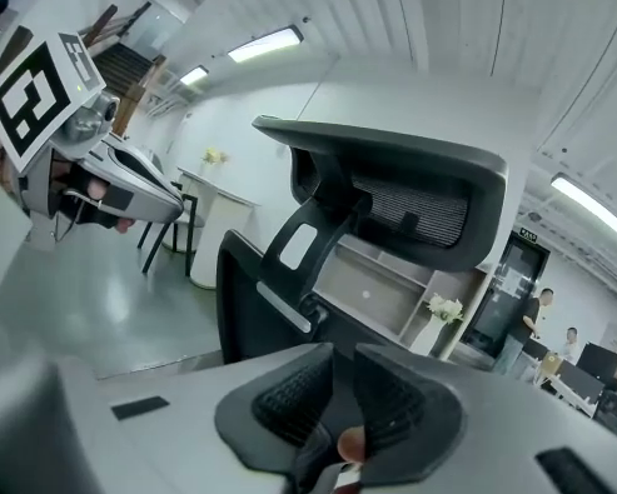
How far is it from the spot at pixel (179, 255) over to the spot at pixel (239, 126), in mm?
roughly 1719 mm
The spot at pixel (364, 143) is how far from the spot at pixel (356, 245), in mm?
roughly 1094 mm
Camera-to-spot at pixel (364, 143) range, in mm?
roughly 112 mm
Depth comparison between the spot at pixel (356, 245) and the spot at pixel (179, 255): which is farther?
the spot at pixel (179, 255)
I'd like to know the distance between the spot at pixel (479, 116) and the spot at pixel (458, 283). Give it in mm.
roughly 1214 mm
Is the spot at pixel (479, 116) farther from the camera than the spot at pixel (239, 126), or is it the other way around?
the spot at pixel (239, 126)
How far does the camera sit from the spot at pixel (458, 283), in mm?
roughly 803 mm
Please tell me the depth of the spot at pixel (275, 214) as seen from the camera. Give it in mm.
roughly 1608 mm
